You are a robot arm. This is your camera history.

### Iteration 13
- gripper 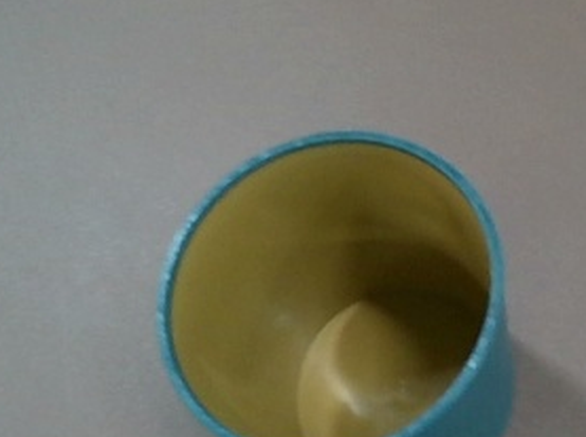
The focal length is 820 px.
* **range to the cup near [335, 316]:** 28.4cm
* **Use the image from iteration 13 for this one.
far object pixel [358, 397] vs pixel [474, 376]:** pixel [358, 397]

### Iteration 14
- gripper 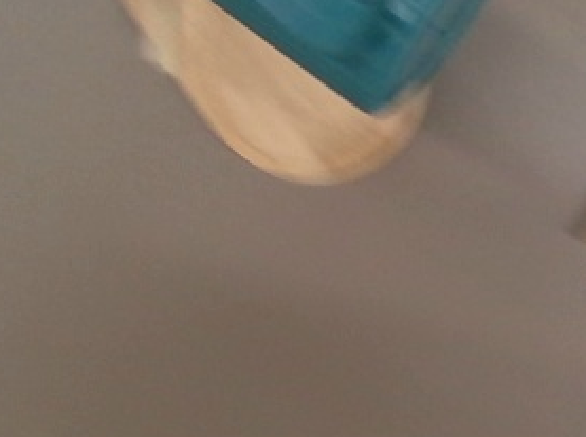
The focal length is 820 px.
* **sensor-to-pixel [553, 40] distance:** 51.8cm

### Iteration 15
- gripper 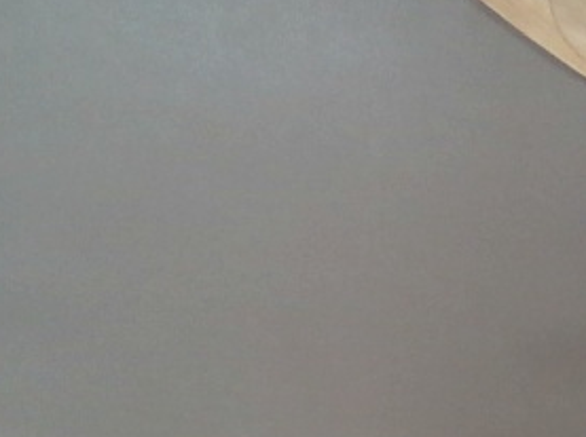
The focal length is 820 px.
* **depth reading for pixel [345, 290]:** 63.3cm
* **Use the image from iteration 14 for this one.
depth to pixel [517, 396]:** 58.0cm
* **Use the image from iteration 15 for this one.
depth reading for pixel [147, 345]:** 67.9cm
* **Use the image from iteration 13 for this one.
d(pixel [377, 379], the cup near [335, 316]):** 2.6cm
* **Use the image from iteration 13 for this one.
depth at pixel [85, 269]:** 33.6cm
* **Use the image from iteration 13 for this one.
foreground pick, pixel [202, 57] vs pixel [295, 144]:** pixel [295, 144]
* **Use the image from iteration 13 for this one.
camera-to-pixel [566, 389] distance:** 25.5cm
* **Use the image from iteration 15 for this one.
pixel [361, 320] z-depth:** 63.3cm
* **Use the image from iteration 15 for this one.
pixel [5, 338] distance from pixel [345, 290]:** 28.2cm
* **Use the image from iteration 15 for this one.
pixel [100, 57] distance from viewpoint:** 65.2cm
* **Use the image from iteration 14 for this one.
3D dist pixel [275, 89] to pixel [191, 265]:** 12.5cm
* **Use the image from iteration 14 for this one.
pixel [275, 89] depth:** 50.9cm
